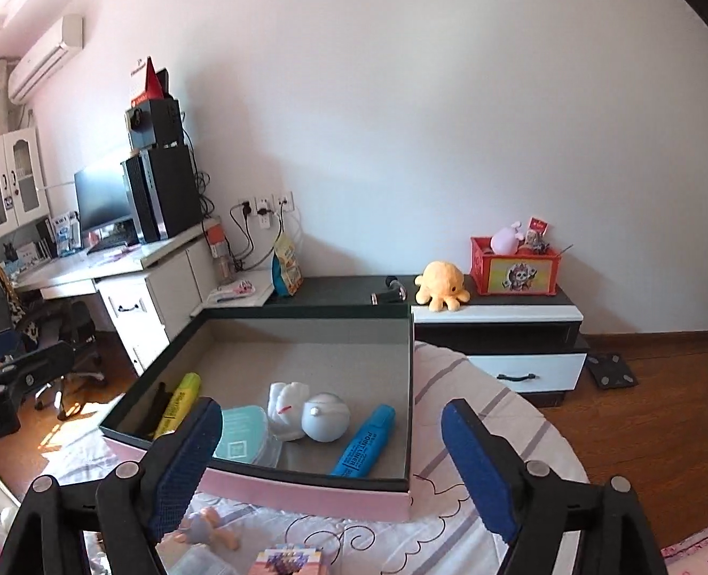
### please estimate depth for the red crate @ <515, 269>
[cm] Round it. Leave out the unit.
112

### please estimate depth for the teal round-cornered case @ <243, 432>
[cm] Round it. Leave out the unit.
24

### please estimate depth for the low cabinet @ <496, 315>
[cm] Round it. Leave out the unit.
104

### please estimate depth for the yellow plush octopus @ <443, 283>
[cm] Round it. Leave out the unit.
109

### please estimate depth for the blue highlighter @ <363, 448>
[cm] Round it. Leave out the unit.
25

